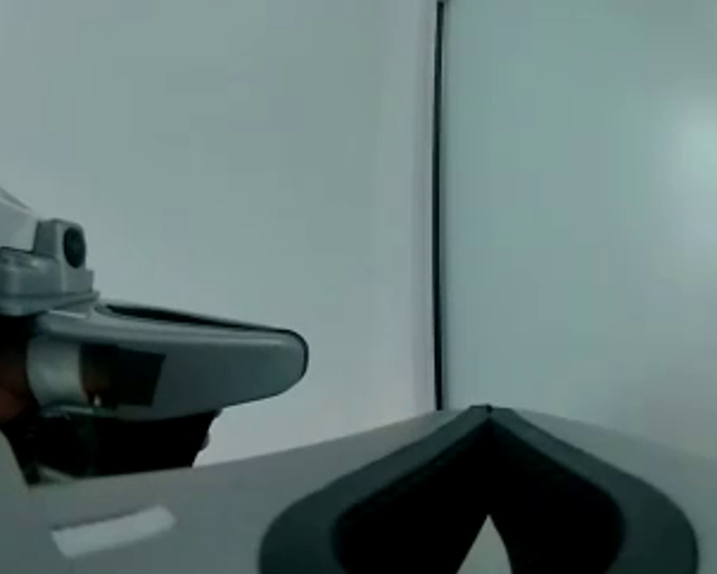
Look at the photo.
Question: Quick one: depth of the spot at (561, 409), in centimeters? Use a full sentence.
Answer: The distance from the camera to the spot at (561, 409) is 47.2 centimeters.

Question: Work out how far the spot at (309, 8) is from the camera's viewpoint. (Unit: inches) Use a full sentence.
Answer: From the viewpoint of this photo, the spot at (309, 8) is 32.2 inches away.

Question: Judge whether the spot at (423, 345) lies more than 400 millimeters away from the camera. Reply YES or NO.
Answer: YES

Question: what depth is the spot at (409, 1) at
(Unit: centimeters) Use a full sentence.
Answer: From the lens, the spot at (409, 1) is about 76.6 centimeters away.

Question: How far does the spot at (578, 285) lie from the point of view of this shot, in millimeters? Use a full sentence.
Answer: The depth of the spot at (578, 285) is 424 millimeters.

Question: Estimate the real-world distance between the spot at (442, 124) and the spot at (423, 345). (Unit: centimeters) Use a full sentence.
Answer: The spot at (442, 124) and the spot at (423, 345) are 50.8 centimeters apart.

